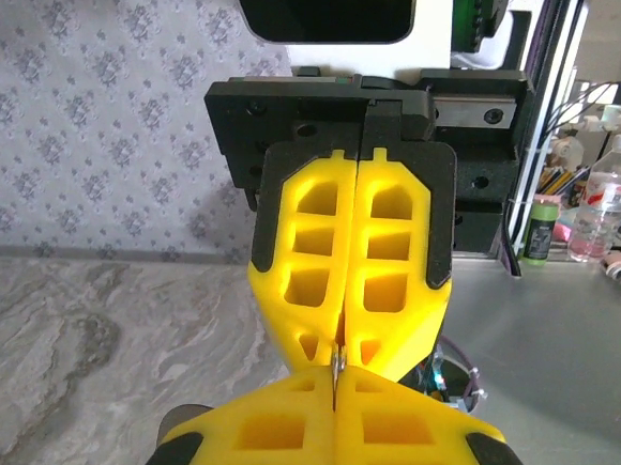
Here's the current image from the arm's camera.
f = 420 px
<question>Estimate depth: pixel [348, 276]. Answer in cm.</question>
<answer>I'd estimate 10.4 centimeters.</answer>
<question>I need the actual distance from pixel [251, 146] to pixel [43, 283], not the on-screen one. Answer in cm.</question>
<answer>The distance is about 63.4 centimeters.</answer>
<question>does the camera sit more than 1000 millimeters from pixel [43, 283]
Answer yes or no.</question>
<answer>no</answer>
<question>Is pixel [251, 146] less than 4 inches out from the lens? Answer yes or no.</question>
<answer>no</answer>
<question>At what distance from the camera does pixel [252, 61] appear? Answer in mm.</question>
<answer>Looks like 632 millimeters.</answer>
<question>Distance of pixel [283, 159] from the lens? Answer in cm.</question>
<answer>Close to 11.8 centimeters.</answer>
